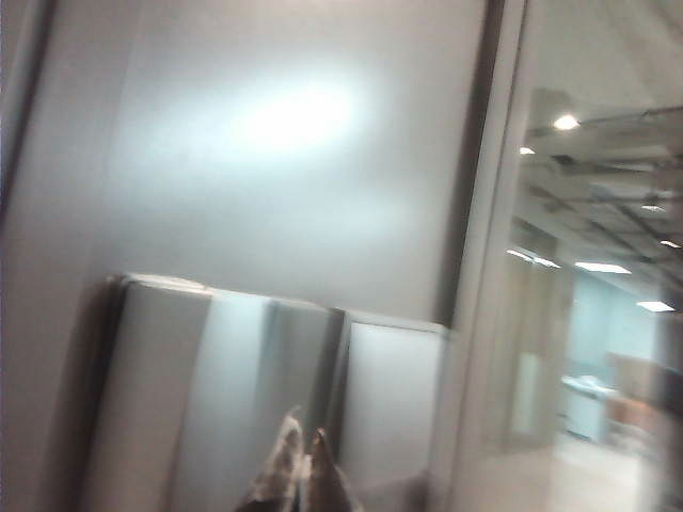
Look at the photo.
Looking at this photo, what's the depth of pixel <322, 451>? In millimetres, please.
88 millimetres.
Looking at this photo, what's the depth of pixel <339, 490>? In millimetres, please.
79 millimetres.
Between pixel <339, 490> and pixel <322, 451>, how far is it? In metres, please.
0.01 metres.
